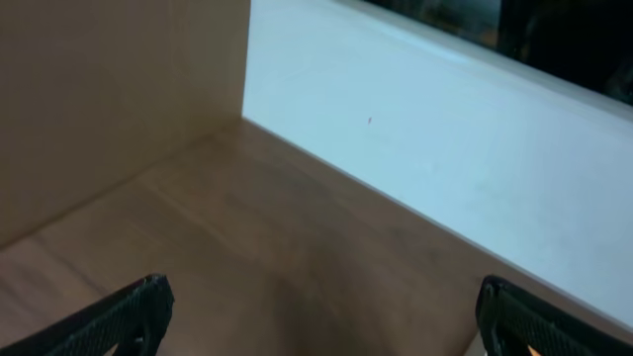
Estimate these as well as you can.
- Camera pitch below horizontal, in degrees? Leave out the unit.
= 41
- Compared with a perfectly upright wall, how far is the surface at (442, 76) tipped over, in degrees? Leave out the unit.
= 2
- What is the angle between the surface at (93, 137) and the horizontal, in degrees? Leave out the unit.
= 90
